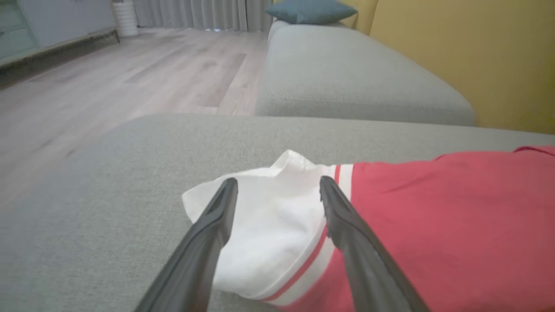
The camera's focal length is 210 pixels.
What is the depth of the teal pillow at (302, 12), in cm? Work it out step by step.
Physical size ≈ 63.0 cm
Opposite edges: (266, 12), (357, 12)
Size in pixels = 357 - 266 = 91 px
Distance from the camera = focal length × physical size / size in pixels = 210 × 63.0 / 91 = 145.4 cm
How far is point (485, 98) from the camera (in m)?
0.531
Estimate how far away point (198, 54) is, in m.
2.006
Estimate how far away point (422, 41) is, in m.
0.791
